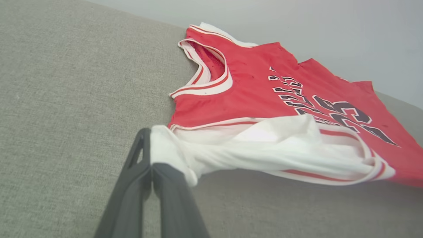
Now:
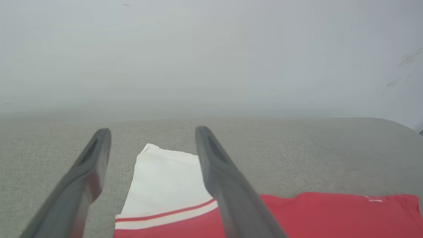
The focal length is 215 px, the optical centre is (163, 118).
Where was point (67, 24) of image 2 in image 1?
out of view
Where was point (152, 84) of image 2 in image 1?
[210, 4]
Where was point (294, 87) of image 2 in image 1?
[343, 49]
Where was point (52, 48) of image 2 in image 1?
out of view
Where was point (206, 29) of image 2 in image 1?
out of view
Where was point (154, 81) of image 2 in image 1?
[212, 1]
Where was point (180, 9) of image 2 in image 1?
out of view
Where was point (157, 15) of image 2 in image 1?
out of view
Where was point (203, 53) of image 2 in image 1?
out of view
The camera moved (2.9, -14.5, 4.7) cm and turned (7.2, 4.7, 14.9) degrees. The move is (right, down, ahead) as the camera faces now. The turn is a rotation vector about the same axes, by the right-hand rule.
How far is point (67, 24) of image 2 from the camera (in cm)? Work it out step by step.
Same point in image 1: out of view, so can't triangulate
Depth by eye ~ 39.9 cm
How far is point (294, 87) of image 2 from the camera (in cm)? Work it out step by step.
Same point in image 1: (343, 49)
Lens distortion: too large to triangulate
Depth by eye ~ 58.3 cm
